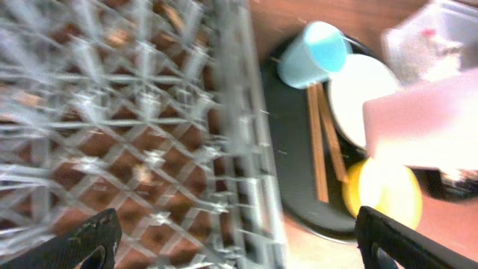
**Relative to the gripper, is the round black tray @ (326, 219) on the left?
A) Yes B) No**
B)

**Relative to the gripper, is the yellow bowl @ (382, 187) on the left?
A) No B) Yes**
A)

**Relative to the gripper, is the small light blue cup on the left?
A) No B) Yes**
A)

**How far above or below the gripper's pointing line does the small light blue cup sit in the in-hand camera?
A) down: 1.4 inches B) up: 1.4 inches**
B)

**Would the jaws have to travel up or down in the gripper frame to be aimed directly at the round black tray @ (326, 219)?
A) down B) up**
A)

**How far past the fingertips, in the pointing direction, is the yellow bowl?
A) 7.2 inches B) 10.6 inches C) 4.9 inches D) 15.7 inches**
B)

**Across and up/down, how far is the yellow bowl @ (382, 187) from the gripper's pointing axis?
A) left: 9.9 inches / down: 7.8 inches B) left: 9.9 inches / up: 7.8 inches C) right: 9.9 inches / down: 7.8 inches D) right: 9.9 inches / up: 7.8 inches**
C)

